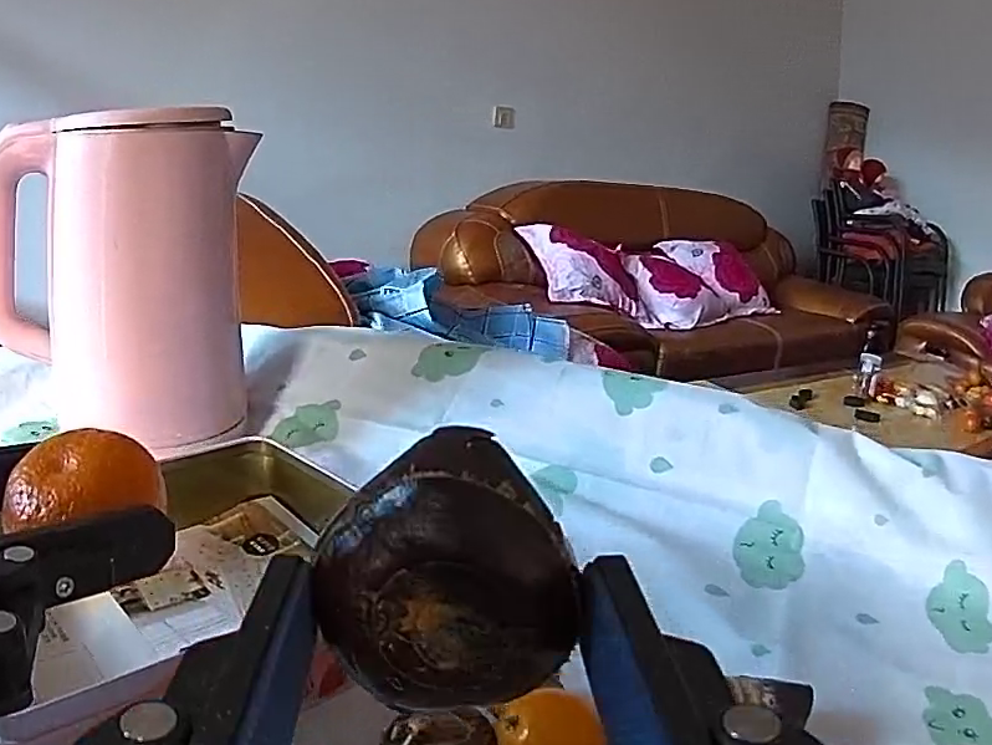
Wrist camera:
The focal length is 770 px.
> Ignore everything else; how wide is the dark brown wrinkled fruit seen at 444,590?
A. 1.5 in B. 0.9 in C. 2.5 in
A. 1.5 in
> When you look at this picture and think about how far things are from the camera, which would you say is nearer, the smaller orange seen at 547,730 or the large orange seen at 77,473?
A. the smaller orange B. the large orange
B. the large orange
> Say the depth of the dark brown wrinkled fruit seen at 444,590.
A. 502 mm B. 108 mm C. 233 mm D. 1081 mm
B. 108 mm
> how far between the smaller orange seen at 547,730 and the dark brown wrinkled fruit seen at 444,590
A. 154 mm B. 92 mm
A. 154 mm
